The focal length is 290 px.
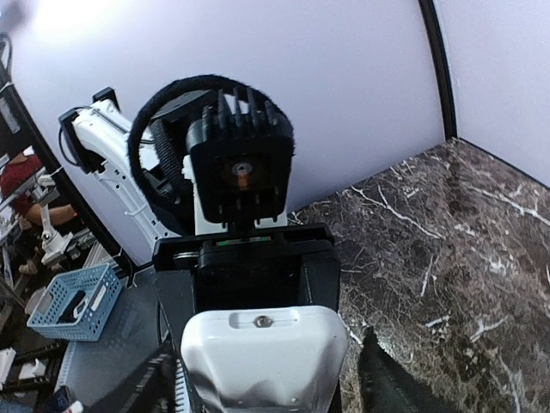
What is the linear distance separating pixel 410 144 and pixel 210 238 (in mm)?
759

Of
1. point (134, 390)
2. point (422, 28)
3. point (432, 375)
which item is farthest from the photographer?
point (422, 28)

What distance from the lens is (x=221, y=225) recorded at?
16.5 centimetres

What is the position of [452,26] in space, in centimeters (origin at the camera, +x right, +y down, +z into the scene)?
(45.9, -44.7, 53.3)

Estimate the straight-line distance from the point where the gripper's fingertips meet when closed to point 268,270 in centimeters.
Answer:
6.0

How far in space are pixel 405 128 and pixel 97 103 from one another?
2.381 feet

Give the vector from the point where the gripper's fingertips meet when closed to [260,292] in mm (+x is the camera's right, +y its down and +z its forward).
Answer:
(-4, -5, 67)

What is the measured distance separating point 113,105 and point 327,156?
0.513 m

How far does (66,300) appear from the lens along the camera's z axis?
0.761 metres

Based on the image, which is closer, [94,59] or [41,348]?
[94,59]

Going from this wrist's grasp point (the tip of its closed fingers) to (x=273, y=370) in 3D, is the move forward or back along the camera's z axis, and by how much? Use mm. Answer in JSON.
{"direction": "back", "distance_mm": 22}

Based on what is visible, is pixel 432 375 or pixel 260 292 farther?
pixel 432 375

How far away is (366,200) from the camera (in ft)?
2.123

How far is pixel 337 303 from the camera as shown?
13.0cm

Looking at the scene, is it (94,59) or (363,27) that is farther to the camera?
(363,27)

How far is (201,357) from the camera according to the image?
0.242 feet

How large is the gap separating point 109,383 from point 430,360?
58.6 cm

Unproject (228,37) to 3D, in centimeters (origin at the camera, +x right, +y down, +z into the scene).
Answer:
(-8.2, -35.7, 54.6)

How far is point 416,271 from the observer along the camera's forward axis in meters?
0.446

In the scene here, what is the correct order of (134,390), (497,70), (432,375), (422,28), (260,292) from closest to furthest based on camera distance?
(134,390)
(260,292)
(432,375)
(497,70)
(422,28)

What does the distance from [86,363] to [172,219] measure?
1.865 ft

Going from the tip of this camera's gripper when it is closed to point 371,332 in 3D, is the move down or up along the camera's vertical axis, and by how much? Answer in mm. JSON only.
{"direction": "down", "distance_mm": 135}

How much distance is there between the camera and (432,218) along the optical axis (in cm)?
52.0

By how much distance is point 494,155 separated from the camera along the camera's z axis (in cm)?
58.1

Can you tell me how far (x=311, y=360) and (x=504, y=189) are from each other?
0.645 metres

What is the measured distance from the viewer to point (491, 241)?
0.413 metres

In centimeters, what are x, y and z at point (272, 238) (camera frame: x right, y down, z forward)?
(0.3, 1.7, 16.0)
